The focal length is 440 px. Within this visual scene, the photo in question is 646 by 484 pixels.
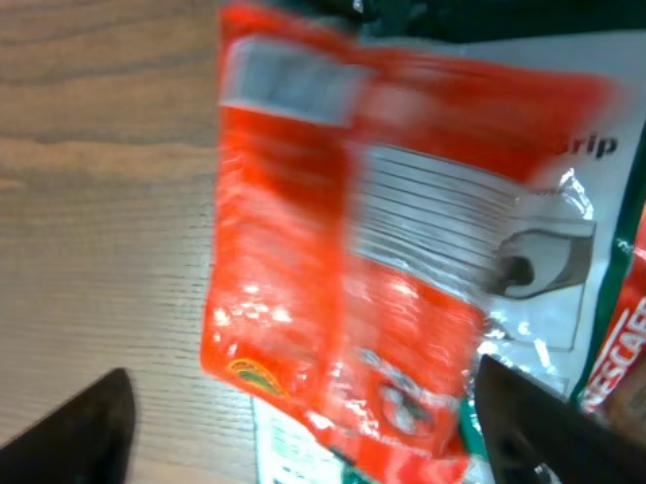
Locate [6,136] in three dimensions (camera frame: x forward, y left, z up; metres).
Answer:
(0.195, 0.150, 0.050)

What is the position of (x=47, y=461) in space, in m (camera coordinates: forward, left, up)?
(0.061, 0.040, -0.032)

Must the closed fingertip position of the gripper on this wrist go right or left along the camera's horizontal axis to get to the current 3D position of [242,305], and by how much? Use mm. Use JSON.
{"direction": "left", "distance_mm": 21}

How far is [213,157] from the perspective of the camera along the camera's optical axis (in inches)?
7.11

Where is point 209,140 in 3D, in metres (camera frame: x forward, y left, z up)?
(0.178, 0.047, 0.042)

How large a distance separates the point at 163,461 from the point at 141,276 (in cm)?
12.0

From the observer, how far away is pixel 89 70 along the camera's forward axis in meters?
0.177

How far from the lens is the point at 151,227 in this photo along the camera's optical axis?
0.198 meters

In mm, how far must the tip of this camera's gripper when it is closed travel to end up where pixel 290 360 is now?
57

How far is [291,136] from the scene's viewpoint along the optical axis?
0.125 meters

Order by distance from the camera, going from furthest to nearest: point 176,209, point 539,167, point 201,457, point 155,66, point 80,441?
point 201,457 → point 176,209 → point 155,66 → point 539,167 → point 80,441

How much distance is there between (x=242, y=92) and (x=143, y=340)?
0.495 feet

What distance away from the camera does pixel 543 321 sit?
0.132 m

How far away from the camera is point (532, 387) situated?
7.9 cm

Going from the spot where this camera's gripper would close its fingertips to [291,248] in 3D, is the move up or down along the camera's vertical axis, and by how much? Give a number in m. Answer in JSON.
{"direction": "up", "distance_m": 0.033}

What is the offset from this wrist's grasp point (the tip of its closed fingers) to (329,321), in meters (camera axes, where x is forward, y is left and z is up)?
(0.045, -0.008, 0.009)

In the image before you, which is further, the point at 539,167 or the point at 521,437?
the point at 539,167

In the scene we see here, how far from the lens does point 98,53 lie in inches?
6.85

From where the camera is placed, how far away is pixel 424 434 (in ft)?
0.467

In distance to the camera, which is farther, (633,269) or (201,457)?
(201,457)

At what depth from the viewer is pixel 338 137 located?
0.401 feet

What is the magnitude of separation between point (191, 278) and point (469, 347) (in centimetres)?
12.7

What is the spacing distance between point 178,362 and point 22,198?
113 millimetres

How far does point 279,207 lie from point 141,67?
96 millimetres

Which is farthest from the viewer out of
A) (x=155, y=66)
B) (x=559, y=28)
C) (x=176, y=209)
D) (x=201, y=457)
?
(x=201, y=457)

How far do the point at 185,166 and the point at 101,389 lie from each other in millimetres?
123

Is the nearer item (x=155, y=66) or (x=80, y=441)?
(x=80, y=441)
